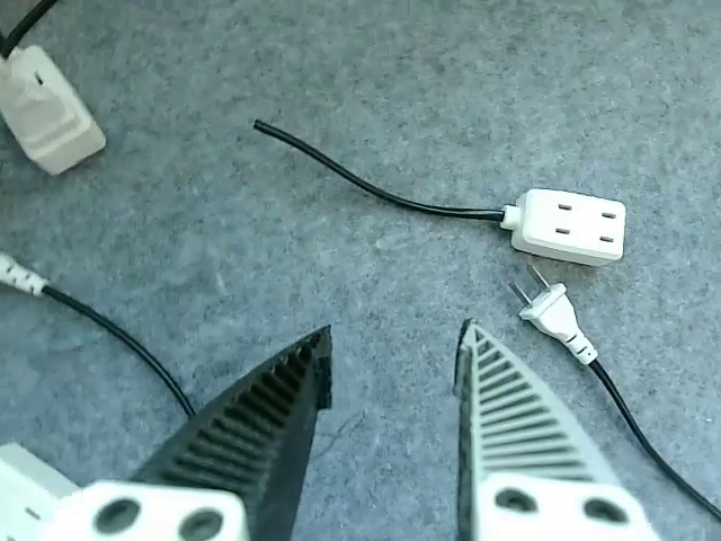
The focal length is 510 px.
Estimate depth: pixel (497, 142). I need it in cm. approximately 25.9 centimeters
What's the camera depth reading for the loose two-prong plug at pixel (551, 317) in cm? approximately 23.9 centimeters
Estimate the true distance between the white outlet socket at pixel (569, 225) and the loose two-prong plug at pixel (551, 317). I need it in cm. approximately 4.3 centimeters
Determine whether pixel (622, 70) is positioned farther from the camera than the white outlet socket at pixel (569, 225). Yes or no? yes
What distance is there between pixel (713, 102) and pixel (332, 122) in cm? approximately 21.4 centimeters
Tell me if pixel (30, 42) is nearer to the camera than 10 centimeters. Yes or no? no
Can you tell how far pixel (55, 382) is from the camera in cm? approximately 21.5 centimeters
